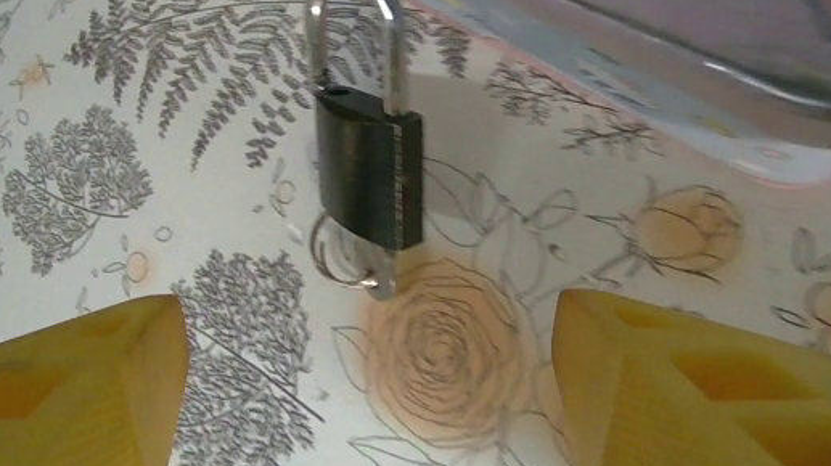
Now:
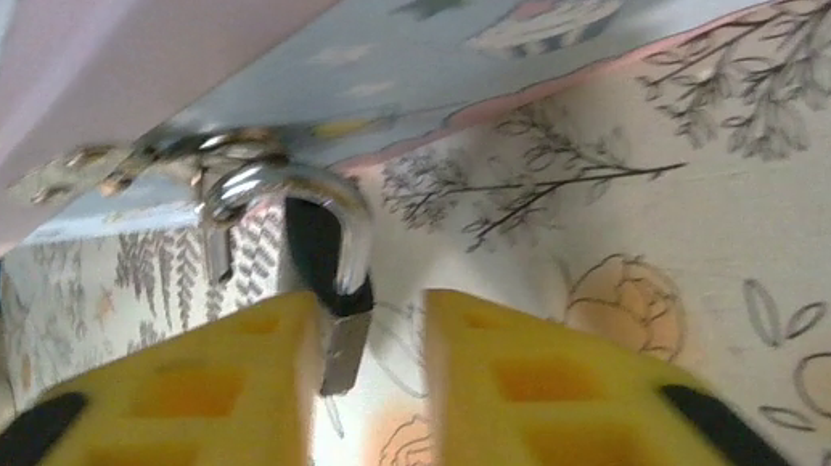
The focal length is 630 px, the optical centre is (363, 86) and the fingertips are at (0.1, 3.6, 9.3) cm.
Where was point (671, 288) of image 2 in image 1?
[738, 219]
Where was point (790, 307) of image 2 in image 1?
[824, 251]
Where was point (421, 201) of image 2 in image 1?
[530, 98]
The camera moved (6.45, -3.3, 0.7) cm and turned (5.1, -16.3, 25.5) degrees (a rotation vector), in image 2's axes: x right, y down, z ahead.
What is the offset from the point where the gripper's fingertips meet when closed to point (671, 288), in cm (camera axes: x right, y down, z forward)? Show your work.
Same point in image 1: (738, 219)
Lens distortion: small
With the camera's turn undone = (738, 219) rotated by (-5.1, 16.3, -25.5) degrees = (1087, 48)
Disparity in x = 1087 - 671 = 416 px
Pixels from centre = 1087 - 363 = 724 px
Depth = (focal length * move right - pixels from centre * move ahead) / disparity = (630 * 6.45 - 724 * 0.7) / 416 = (4063.5 - 506.8) / 416 = 3556.7 / 416 = 8.5 cm
Right of the camera = (x - centre x) * depth / focal length = (671 - 363) * 8.5 / 630 = 4.2 cm
Down from the camera = (y - centre y) * depth / focal length = (288 - 86) * 8.5 / 630 = 2.7 cm
From the fingertips = (right, down, depth) - fingertips = (4.2, 2.7, 8.5) - (0.1, 3.6, 9.3) = (4.1, -0.9, -0.8) cm
Between the fingers? maybe
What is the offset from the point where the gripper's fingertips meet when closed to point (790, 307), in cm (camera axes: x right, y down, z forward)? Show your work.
Same point in image 1: (824, 251)
Lens distortion: small
With the camera's turn undone = (824, 251) rotated by (-5.1, 16.3, -25.5) degrees = (1247, 34)
Disparity in x = 1247 - 790 = 457 px
Pixels from centre = 1247 - 363 = 884 px
Depth = (focal length * move right - pixels from centre * move ahead) / disparity = (630 * 6.45 - 884 * 0.7) / 457 = (4063.5 - 618.8) / 457 = 3444.7 / 457 = 7.5 cm
Right of the camera = (x - centre x) * depth / focal length = (790 - 363) * 7.5 / 630 = 5.1 cm
Down from the camera = (y - centre y) * depth / focal length = (307 - 86) * 7.5 / 630 = 2.6 cm
From the fingertips = (right, down, depth) - fingertips = (5.1, 2.6, 7.5) - (0.1, 3.6, 9.3) = (5.0, -1.0, -1.8) cm
Between the fingers? no
